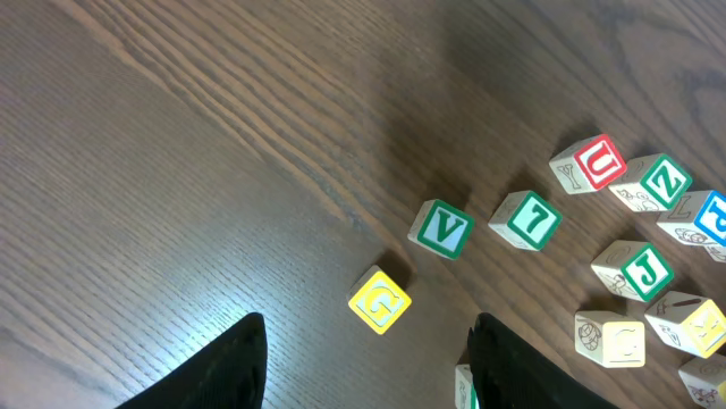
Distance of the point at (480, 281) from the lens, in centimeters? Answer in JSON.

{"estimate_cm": 26.8}

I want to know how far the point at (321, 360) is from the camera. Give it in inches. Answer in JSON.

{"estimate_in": 10.1}

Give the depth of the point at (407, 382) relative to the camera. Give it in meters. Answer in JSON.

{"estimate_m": 0.261}

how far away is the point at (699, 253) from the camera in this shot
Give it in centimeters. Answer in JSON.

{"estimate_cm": 28.3}

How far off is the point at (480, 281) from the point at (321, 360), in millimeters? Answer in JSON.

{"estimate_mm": 127}

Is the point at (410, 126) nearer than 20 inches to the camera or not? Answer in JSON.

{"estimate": true}

